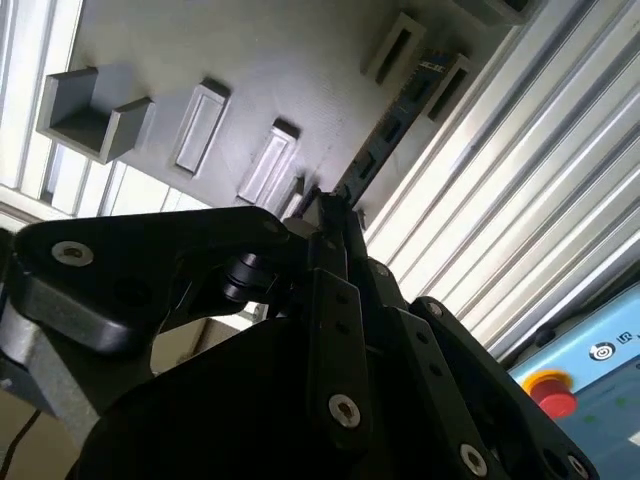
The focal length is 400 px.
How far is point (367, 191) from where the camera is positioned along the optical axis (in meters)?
0.260

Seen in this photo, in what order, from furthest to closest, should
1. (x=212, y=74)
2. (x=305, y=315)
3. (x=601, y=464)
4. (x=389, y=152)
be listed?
(x=601, y=464), (x=212, y=74), (x=389, y=152), (x=305, y=315)

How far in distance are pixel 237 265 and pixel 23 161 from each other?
0.251 metres

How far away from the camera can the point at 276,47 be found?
0.221 meters

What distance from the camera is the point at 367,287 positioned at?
11.4cm

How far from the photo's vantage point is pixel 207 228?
0.092m

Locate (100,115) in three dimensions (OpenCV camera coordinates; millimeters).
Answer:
(-133, -76, 239)

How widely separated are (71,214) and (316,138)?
0.620 ft

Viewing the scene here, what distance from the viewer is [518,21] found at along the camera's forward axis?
0.179 metres

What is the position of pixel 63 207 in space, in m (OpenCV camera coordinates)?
(-0.184, -0.023, 0.282)

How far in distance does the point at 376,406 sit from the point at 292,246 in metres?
0.051

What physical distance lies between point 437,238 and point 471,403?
201 mm

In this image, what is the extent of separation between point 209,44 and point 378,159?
134 millimetres

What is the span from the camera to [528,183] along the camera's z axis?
0.860 feet

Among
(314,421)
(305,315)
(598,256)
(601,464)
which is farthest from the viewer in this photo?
(601,464)

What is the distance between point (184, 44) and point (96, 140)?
7.4cm

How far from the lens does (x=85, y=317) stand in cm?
6.4

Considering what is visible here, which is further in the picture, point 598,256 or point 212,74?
point 598,256

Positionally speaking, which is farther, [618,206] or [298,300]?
[618,206]

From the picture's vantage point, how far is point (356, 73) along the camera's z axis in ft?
0.742

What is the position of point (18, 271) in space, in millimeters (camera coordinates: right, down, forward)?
(-49, 5, 64)

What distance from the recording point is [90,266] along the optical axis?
7.1cm
